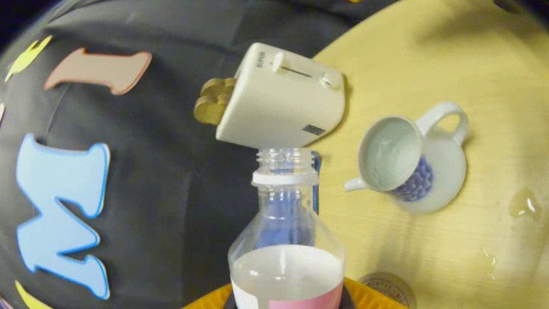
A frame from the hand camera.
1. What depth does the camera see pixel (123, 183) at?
34.0 cm
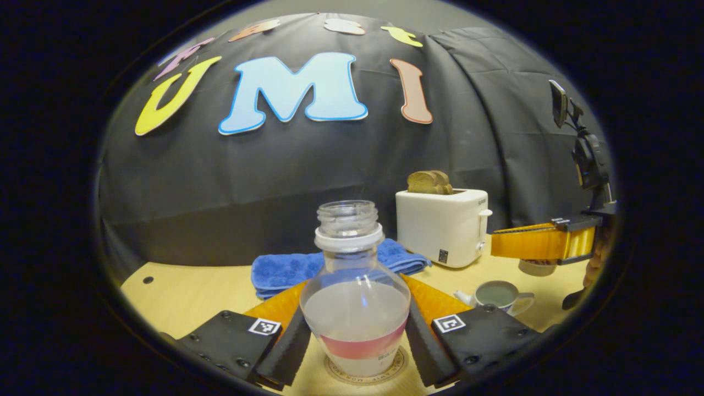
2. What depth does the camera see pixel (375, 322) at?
6.4 cm
